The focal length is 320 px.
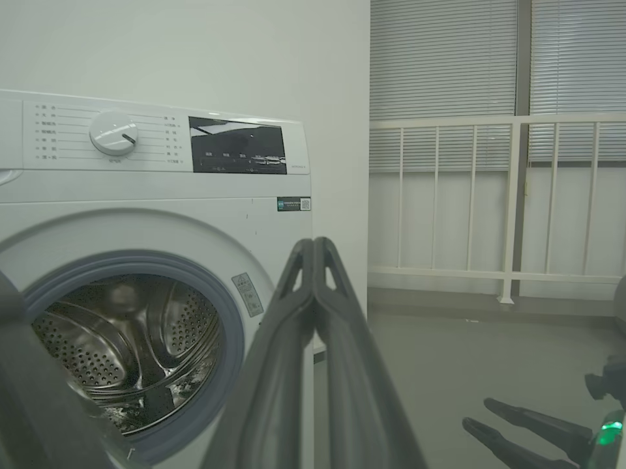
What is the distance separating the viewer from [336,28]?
3.989 feet

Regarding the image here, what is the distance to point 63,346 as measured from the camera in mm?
733

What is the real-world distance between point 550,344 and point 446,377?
633mm

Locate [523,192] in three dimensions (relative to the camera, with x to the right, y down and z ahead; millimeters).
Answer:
(1215, -243, 1778)

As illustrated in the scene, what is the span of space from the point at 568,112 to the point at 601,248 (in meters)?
0.795

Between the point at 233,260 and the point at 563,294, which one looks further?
the point at 563,294

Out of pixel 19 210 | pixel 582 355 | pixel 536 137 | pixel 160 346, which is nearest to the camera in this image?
pixel 19 210

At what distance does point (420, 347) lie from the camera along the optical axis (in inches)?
58.90

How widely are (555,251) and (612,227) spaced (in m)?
0.318

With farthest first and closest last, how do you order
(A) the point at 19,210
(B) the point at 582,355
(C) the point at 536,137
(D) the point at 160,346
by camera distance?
(C) the point at 536,137 > (B) the point at 582,355 > (D) the point at 160,346 > (A) the point at 19,210

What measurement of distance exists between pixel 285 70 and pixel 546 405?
1.472 meters

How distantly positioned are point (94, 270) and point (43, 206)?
9.9cm

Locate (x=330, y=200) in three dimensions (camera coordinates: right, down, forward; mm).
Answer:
(71, -140, 1310)

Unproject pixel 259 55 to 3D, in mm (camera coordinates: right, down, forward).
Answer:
(-182, -601, 1059)

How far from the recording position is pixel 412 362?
1.375m

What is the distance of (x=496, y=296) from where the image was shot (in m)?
1.975

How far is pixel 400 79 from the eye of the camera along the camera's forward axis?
186.3cm

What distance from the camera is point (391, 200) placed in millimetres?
2002

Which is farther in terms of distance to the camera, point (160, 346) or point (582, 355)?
point (582, 355)

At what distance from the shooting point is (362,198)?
1408 mm

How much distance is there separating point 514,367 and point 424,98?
4.932ft

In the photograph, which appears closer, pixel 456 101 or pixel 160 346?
pixel 160 346

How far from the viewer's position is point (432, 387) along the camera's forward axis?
46.77 inches
